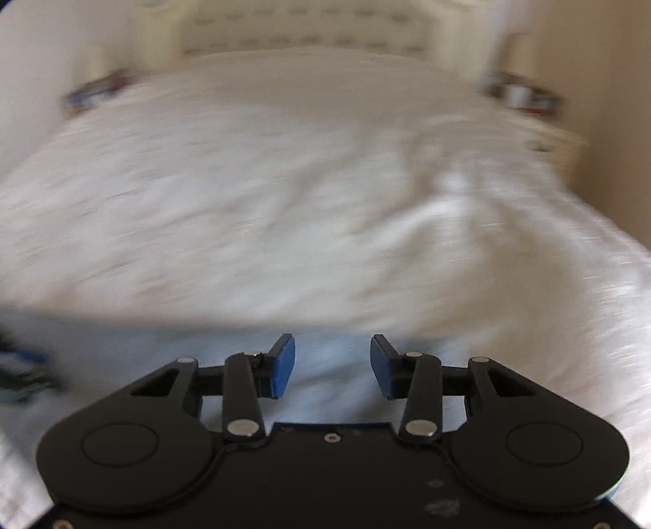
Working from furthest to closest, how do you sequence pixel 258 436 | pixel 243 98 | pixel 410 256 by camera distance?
pixel 243 98
pixel 410 256
pixel 258 436

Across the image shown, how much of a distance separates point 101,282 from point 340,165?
402 millimetres

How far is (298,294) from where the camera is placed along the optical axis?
0.31 metres

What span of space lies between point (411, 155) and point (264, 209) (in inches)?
11.50

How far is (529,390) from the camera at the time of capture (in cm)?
6.6

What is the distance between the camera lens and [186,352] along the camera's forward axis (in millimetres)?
252

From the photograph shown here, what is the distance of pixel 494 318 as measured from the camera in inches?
9.79

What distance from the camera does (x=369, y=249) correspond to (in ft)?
1.13

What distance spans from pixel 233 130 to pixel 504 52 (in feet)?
4.39

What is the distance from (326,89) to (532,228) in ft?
2.35

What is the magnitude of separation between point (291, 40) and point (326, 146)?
3.630ft

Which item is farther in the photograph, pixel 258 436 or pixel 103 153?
pixel 103 153

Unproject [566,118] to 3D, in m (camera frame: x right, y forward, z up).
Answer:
(1.191, 1.060, 0.782)

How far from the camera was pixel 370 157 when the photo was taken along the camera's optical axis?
50.4 centimetres

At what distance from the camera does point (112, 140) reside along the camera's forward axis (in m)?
0.60

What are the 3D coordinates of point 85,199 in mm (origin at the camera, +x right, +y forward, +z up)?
(-479, 424, 138)

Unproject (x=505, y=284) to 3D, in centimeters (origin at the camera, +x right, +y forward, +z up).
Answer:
(17.6, 27.6, -1.4)

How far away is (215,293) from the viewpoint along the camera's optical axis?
304mm

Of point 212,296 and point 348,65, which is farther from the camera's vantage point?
point 348,65

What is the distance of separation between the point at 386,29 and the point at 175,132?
111.9 centimetres

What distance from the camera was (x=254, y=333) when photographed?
0.27 m

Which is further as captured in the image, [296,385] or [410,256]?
[410,256]

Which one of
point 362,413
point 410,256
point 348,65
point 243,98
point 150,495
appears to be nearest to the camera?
point 150,495
